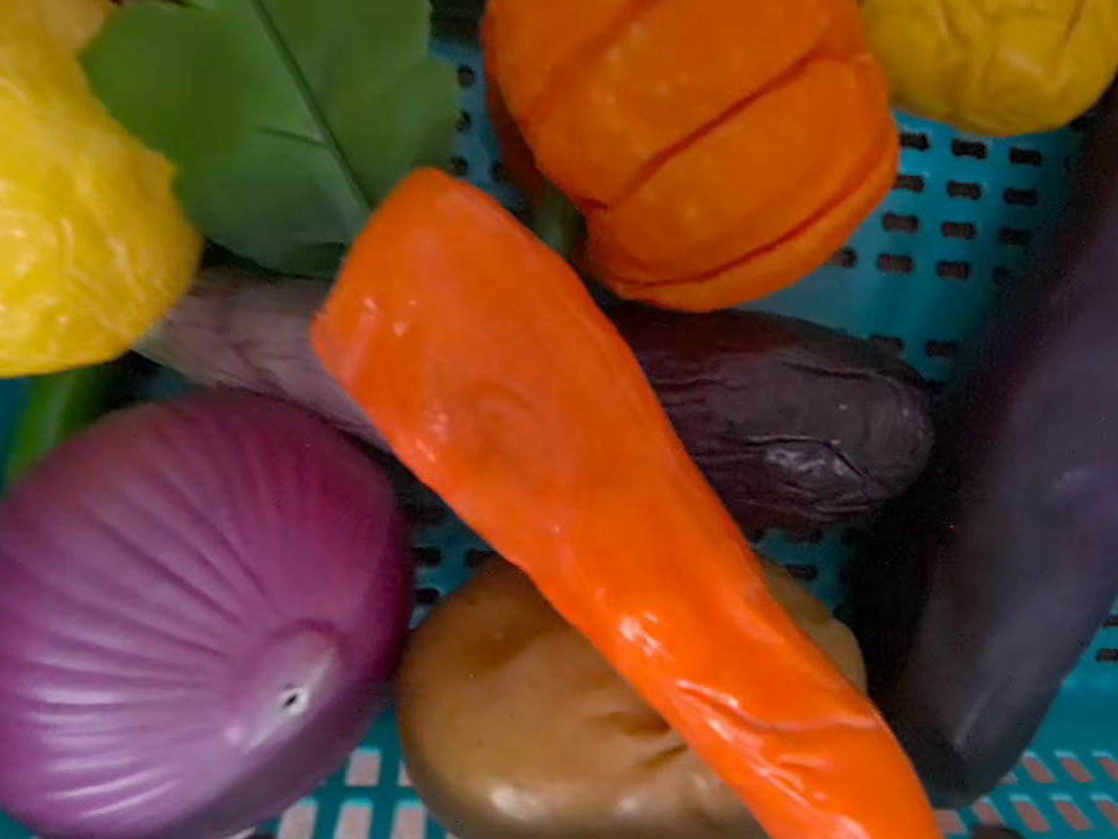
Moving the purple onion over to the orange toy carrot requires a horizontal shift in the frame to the right.
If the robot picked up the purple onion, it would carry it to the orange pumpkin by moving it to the right in the frame.
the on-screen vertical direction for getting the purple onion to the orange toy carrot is up
